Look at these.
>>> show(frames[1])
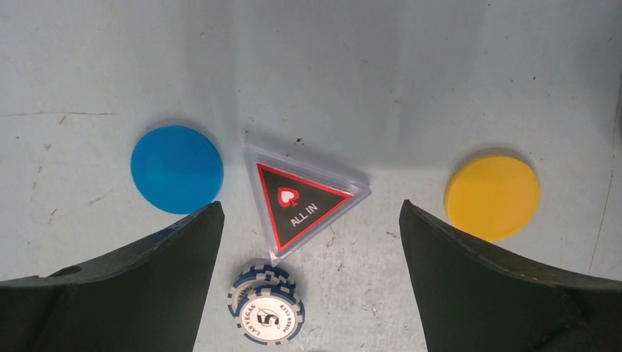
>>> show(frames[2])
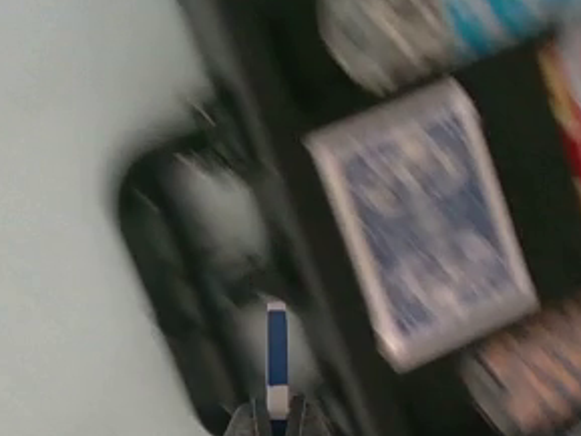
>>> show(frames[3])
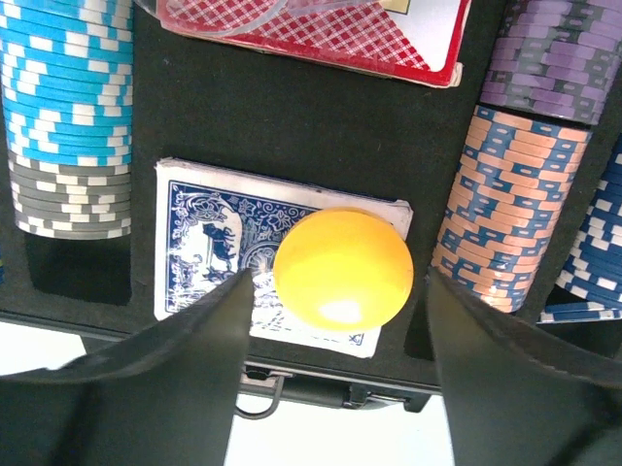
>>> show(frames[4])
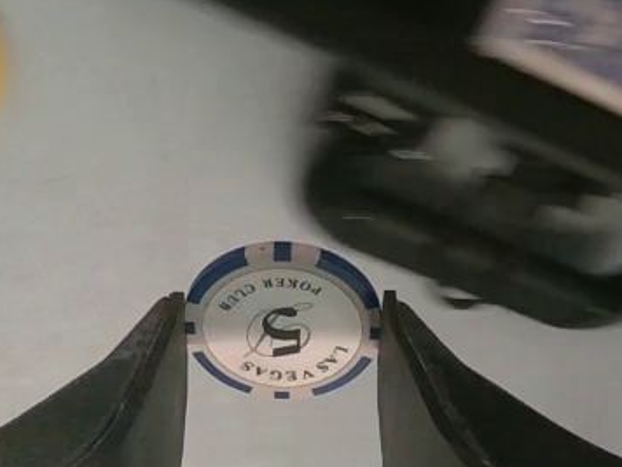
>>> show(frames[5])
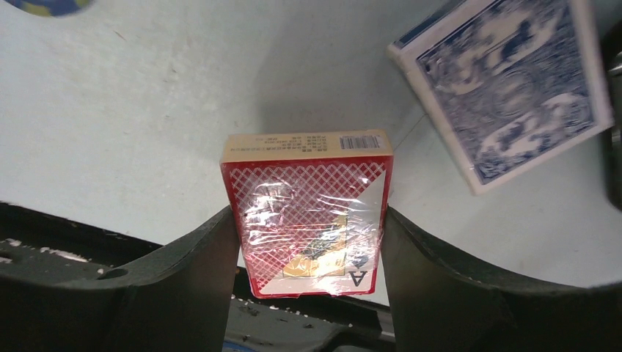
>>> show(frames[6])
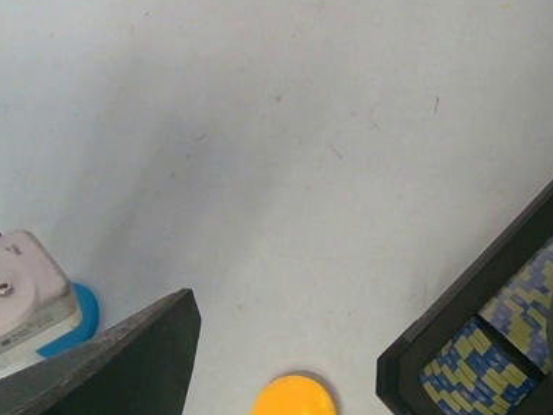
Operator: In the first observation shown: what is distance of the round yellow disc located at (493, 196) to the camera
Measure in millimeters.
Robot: 173 mm
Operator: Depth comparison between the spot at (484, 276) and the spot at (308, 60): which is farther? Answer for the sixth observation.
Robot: The spot at (308, 60)
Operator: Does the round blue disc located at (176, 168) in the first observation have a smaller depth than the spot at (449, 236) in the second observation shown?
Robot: Yes
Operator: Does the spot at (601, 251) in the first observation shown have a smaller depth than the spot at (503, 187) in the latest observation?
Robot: Yes
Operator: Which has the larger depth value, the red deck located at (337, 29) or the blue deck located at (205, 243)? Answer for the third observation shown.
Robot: The blue deck
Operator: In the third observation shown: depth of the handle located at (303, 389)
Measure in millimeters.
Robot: 225 mm
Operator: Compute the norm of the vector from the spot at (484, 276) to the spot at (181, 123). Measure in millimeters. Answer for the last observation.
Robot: 245 mm
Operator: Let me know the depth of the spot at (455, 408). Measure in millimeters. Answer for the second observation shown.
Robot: 366 mm
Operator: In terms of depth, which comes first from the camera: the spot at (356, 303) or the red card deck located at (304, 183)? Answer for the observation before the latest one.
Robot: The red card deck located at (304, 183)
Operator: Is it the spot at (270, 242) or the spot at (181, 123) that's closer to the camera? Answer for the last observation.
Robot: The spot at (270, 242)
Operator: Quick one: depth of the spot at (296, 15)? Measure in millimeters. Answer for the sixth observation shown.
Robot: 426 mm
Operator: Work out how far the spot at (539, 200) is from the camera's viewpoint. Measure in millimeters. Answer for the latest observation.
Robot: 265 mm
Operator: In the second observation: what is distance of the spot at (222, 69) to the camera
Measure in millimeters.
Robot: 333 mm
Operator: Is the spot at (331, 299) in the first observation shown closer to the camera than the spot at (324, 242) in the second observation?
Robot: Yes
